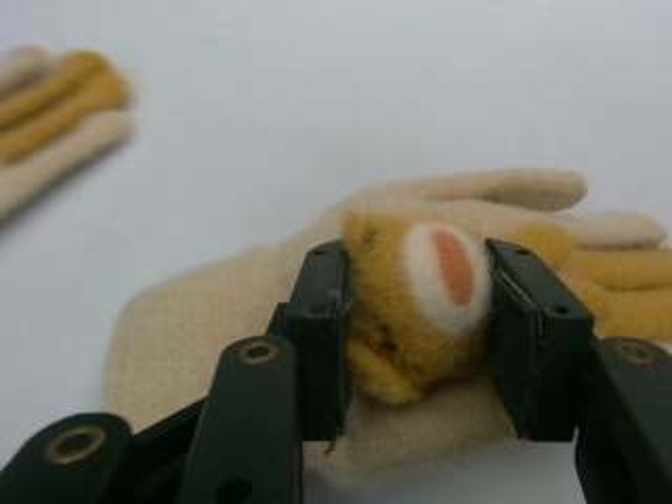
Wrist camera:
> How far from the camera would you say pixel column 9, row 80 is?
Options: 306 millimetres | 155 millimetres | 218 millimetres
218 millimetres
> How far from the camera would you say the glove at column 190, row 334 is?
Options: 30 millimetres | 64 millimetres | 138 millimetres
138 millimetres
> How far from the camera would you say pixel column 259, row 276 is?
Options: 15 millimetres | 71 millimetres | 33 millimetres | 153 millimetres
153 millimetres
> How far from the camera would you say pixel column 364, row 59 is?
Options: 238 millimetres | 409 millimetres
238 millimetres
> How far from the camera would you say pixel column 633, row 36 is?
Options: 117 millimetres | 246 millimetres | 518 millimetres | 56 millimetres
246 millimetres
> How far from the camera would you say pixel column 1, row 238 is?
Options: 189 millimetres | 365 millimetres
189 millimetres
